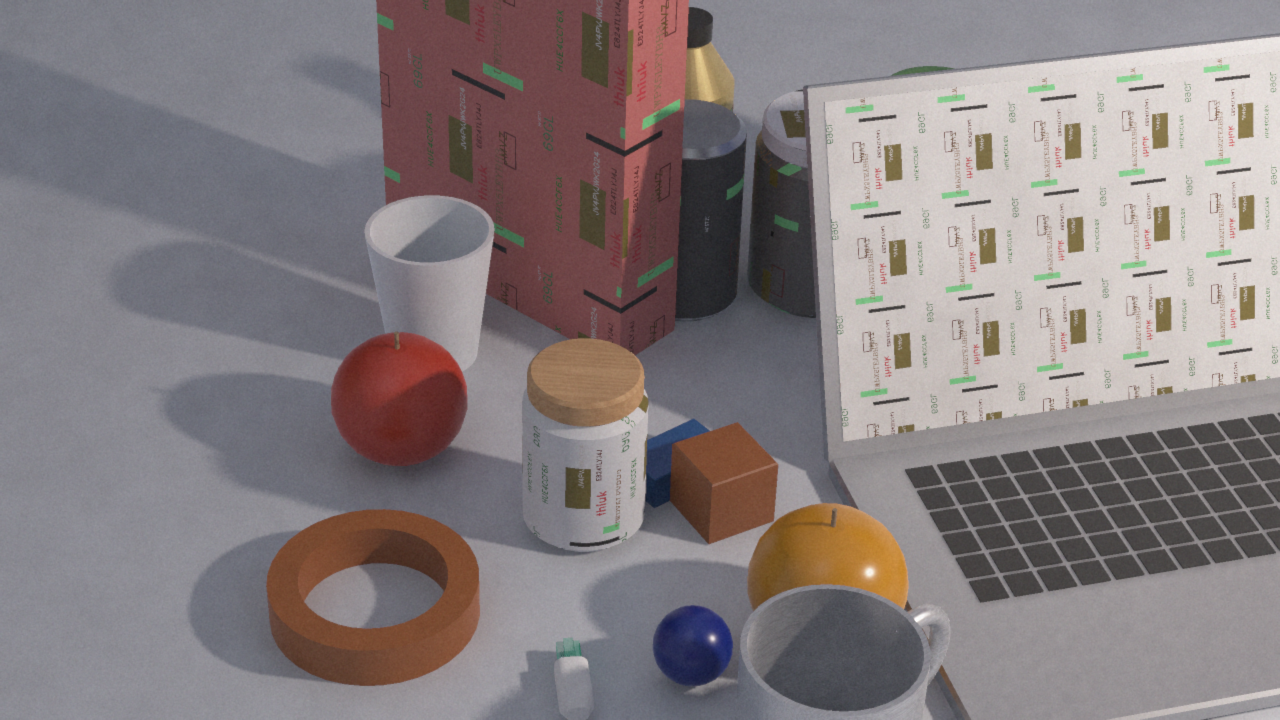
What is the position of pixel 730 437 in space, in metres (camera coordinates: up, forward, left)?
(-0.042, 1.213, -0.049)

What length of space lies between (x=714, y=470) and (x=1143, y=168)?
30.0cm

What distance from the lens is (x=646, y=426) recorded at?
3.848 ft

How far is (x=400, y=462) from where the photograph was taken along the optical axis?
1.23 metres

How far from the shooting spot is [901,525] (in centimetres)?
120.3

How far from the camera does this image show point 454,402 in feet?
4.02

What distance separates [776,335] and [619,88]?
0.699 ft

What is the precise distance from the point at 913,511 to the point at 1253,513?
0.606ft

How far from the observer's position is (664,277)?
1.33 m

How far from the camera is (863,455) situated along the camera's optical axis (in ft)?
4.10

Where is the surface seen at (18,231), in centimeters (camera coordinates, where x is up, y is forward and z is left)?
(8.2, 143.4, 39.6)

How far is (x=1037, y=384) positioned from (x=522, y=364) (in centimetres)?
30.1

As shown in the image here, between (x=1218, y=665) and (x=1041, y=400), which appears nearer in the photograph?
(x=1218, y=665)

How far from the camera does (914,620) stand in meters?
1.04

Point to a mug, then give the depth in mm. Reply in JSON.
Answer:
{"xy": [838, 656], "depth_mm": 1079}

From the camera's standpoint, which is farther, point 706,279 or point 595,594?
point 706,279

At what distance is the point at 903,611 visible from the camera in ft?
3.42

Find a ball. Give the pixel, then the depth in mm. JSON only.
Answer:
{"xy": [692, 645], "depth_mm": 1092}
